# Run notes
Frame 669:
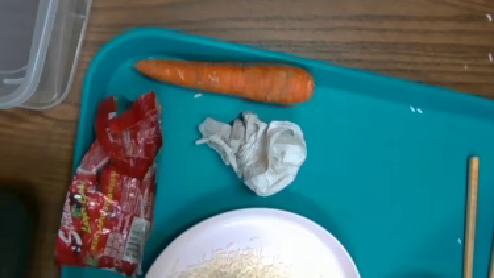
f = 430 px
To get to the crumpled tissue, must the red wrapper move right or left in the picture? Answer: right
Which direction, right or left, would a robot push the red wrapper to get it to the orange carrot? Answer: right
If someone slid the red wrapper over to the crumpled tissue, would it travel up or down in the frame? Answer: up
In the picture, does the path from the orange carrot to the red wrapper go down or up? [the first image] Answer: down
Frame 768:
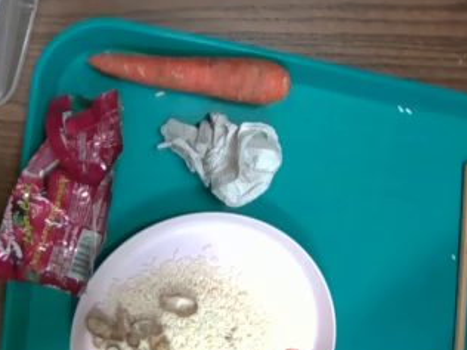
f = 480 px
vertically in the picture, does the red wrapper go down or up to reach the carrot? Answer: up
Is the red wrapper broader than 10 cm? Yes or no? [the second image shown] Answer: no
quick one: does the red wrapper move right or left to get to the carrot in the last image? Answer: right
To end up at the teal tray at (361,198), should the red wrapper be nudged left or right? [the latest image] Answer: right
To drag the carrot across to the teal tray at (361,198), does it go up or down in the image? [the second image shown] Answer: down
